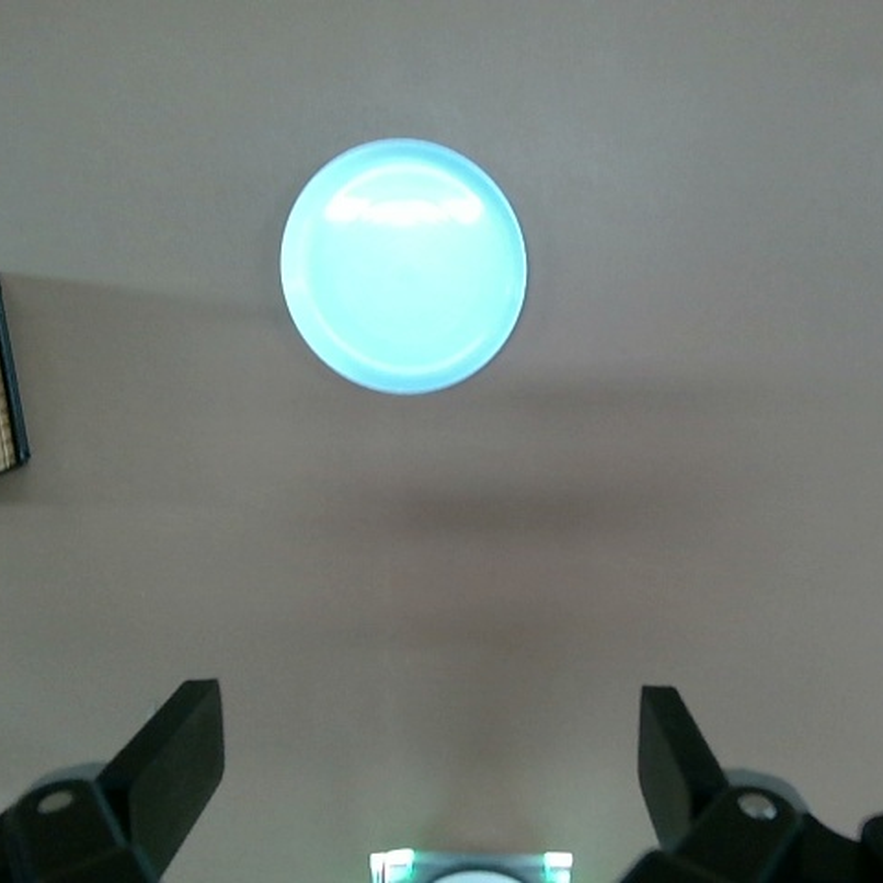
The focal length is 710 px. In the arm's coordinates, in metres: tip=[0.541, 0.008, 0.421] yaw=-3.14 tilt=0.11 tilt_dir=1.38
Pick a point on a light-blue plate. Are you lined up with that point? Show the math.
Light-blue plate: at (403, 247)
Spot straight below the gripper: (476, 401)
Gap right in the picture ≈ -0.055 m
Gap up in the picture ≈ 0.121 m
Picture right, in the arm's axes = (cos(yaw), sin(yaw)) = (cos(-3.14), sin(-3.14)) = (-1.000, -0.002)
Picture up, in the arm's axes = (-sin(yaw), cos(yaw)) = (0.002, -1.000)
Move = gap right × picture right + gap up × picture up = -0.055 × (-1.000, -0.002) + 0.121 × (0.002, -1.000) = (0.055, -0.121) m
New position = tip + move = (0.541, 0.008) + (0.055, -0.121) = (0.596, -0.113) m
Distance to move = √(0.055² + (-0.121)²) = 0.133 m
Lined up (within 0.02 m)? 0.133 ≥ 0.02, so no
